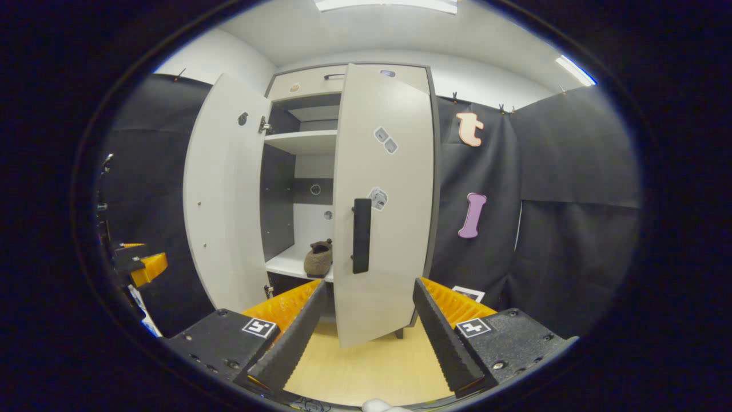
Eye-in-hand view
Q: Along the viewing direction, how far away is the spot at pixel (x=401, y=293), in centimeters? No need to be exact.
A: 42 centimeters from the camera.
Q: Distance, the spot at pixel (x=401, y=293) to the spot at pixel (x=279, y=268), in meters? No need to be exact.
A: About 0.37 meters, straight-line.
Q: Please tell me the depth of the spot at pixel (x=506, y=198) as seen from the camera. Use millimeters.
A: It's about 921 millimeters away.
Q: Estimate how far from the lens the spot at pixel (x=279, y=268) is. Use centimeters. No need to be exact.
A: Maybe 50 centimeters.
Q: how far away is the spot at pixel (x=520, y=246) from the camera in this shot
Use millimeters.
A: About 863 millimeters.
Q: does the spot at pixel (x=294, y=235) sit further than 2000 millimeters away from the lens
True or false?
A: false
